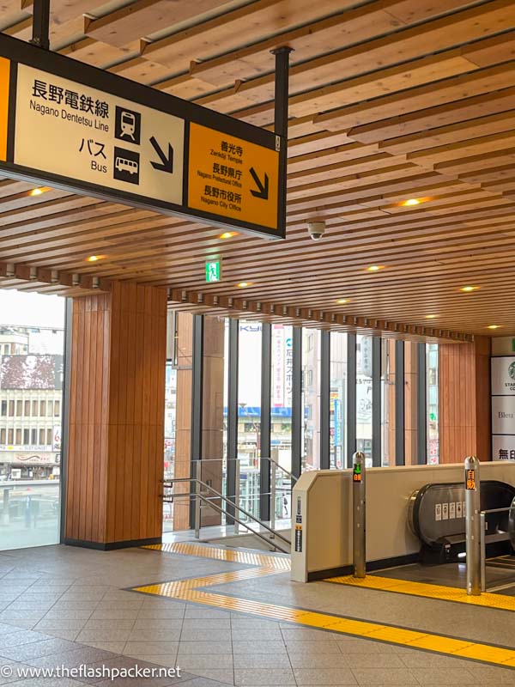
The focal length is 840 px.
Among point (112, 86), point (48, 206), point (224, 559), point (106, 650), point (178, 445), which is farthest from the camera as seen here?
point (178, 445)

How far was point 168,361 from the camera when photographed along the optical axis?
47.8ft

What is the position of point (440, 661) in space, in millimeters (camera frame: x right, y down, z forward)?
(1225, 2125, 5633)

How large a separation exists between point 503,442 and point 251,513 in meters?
5.61

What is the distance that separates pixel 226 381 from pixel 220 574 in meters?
6.49

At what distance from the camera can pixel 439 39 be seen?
3.88 metres

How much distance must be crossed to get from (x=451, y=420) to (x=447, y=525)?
682 cm

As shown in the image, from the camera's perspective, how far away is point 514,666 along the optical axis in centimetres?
552

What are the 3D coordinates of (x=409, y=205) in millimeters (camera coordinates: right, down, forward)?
(1259, -1138, 6965)

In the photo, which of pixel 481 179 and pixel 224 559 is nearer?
pixel 481 179

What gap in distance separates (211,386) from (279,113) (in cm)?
1076

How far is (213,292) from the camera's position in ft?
38.9

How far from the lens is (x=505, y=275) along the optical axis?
32.7ft

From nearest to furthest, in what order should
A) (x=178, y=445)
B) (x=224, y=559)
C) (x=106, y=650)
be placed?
(x=106, y=650) < (x=224, y=559) < (x=178, y=445)

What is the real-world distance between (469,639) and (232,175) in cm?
419

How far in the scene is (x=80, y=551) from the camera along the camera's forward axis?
1032cm

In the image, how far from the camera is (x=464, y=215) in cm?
723

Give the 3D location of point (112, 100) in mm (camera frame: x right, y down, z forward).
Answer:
(-570, -959, 3322)

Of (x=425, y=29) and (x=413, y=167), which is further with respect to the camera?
(x=413, y=167)

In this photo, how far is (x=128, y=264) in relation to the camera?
31.7 feet

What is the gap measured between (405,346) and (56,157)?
17087 mm

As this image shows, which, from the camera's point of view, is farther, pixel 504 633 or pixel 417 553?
pixel 417 553

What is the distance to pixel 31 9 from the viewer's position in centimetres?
384
